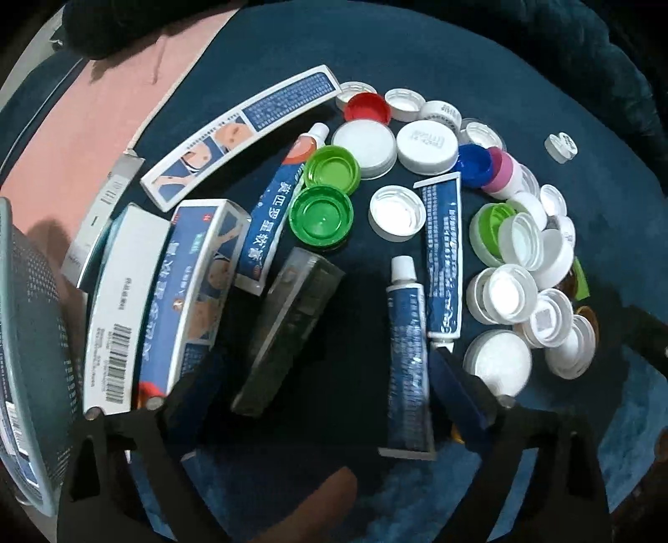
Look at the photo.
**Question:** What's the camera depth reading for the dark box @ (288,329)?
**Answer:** The distance from the camera to the dark box @ (288,329) is 10.5 centimetres.

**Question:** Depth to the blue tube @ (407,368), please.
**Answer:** The blue tube @ (407,368) is at a depth of 10.9 centimetres.

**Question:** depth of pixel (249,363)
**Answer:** The scene depth at pixel (249,363) is 10.1 centimetres.

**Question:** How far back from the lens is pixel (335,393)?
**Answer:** From the lens, pixel (335,393) is about 11.4 centimetres away.

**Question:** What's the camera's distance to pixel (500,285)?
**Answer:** The camera is separated from pixel (500,285) by 10.5 centimetres.

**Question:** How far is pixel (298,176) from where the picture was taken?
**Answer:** Looking through the camera, pixel (298,176) is about 12.8 centimetres away.

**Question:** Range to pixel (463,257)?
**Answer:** Seen from the camera, pixel (463,257) lies at a depth of 12.6 centimetres.

